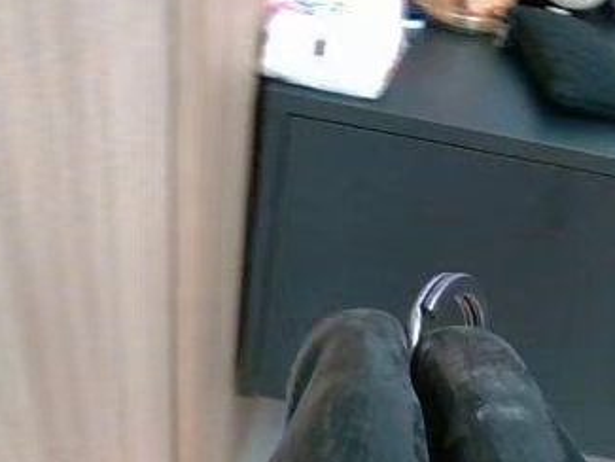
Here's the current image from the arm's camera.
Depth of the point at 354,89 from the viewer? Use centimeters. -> about 57.2 cm
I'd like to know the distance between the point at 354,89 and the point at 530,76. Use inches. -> about 7.2 in
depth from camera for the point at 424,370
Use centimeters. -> about 8.2 cm
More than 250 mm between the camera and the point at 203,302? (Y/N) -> Y
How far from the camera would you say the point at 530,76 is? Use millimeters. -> about 663 mm
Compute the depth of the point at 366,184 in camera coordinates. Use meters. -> about 0.604 m
